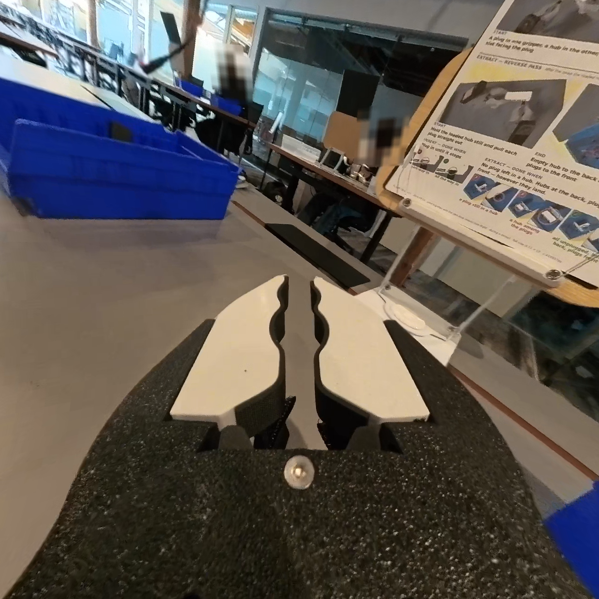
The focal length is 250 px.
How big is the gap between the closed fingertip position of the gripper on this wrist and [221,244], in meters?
0.307

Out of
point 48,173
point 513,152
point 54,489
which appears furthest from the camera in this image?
point 513,152

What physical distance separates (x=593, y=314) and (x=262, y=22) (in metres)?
6.615

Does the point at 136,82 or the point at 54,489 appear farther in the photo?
the point at 136,82

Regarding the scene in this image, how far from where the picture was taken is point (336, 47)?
3884 millimetres

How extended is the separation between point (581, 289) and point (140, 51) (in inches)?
268.06

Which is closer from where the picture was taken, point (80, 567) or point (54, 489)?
point (80, 567)

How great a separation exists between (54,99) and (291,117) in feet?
17.223

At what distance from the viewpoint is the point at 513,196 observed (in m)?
0.315

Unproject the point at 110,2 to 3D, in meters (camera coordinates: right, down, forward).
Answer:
(-3.173, -4.988, 4.214)

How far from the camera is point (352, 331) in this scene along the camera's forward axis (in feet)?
0.292

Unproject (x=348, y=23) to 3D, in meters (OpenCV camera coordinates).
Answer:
(0.703, -3.952, 3.595)

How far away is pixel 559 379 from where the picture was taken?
218.8 cm

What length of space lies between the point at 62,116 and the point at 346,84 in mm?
1860

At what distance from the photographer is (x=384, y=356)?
0.258ft

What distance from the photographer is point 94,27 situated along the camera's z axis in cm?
427.2

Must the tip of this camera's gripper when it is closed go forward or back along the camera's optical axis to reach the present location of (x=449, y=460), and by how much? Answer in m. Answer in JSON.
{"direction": "back", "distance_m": 0.089}

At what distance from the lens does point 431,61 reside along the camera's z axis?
319.0 cm

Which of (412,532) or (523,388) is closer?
(412,532)

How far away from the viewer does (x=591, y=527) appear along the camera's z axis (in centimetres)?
17.4

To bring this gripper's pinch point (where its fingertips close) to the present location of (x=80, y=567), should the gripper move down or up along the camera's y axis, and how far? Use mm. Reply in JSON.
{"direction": "down", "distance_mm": 51}

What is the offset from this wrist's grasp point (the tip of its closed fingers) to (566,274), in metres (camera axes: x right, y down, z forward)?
(0.309, -0.018, 0.148)

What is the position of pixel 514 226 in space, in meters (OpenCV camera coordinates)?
(0.268, -0.092, 0.314)

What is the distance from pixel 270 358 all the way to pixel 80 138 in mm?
354

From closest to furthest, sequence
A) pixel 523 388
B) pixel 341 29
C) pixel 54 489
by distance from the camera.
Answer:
pixel 54 489
pixel 523 388
pixel 341 29

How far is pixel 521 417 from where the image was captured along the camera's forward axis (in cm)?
33.0

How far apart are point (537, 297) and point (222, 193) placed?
3.836 meters
